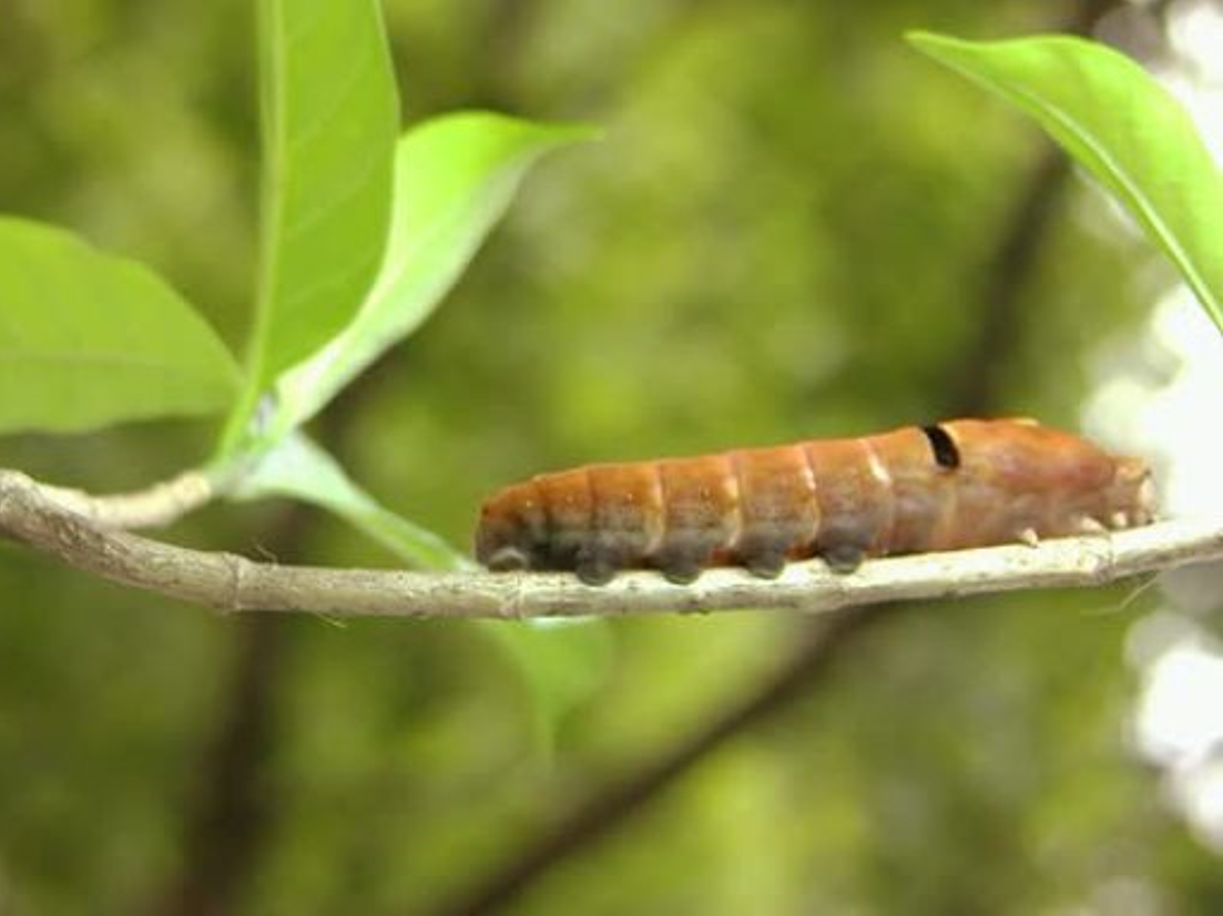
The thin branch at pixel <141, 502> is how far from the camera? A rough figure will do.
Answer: Roughly 8in.
